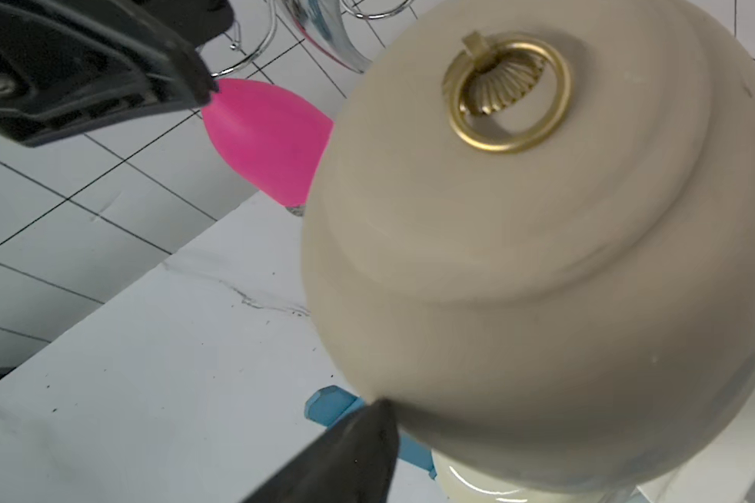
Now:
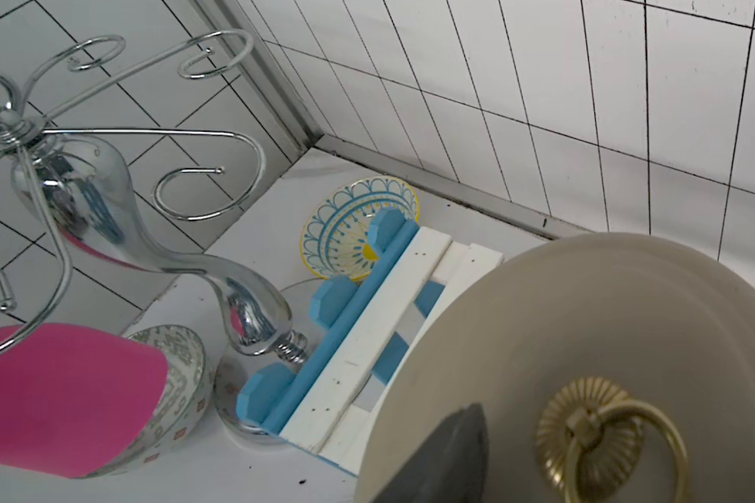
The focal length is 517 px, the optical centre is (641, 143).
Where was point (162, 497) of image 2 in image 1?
hidden
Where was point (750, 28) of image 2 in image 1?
out of view
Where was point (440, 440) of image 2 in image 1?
on the gripper
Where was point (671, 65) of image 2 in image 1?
out of view
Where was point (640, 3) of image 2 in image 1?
out of view
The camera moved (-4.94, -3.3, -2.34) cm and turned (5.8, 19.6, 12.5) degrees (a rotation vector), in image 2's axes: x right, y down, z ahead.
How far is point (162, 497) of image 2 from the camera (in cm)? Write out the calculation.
In image 1: hidden, so can't triangulate
Estimated depth ≈ 44.5 cm
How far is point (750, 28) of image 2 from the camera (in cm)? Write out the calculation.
In image 1: out of view, so can't triangulate
Estimated depth ≈ 34.4 cm
